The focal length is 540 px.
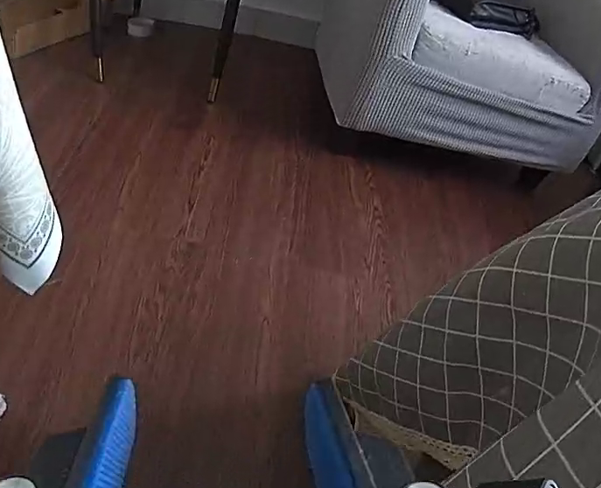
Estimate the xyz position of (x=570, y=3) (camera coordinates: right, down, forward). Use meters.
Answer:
(0.718, -0.611, 1.163)

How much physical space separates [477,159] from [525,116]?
0.292m

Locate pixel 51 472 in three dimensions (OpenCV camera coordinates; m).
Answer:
(-0.041, 0.039, 0.078)

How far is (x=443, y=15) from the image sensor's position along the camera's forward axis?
1.105 metres

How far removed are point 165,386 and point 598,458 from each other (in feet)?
1.988

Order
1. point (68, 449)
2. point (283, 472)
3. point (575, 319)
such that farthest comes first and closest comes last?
point (283, 472)
point (575, 319)
point (68, 449)

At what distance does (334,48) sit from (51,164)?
678 mm

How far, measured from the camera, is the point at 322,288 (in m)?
0.942

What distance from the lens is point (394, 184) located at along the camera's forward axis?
1.218 metres

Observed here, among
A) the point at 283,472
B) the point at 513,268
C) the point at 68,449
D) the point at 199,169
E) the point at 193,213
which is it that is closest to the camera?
the point at 68,449

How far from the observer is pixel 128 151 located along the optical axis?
1081 mm

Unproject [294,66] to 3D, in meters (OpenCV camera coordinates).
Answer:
(-0.008, -0.524, 1.537)

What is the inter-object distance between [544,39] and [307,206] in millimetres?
807

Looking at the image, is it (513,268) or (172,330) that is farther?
(172,330)

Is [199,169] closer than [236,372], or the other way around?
[236,372]

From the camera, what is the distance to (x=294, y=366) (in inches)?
31.97

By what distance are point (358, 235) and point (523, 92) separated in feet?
1.619

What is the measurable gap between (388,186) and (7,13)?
118.5 cm

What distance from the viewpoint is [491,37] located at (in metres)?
1.097

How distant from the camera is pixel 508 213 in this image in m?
1.271

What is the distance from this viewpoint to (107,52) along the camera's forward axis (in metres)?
1.375

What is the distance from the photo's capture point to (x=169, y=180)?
41.01 inches
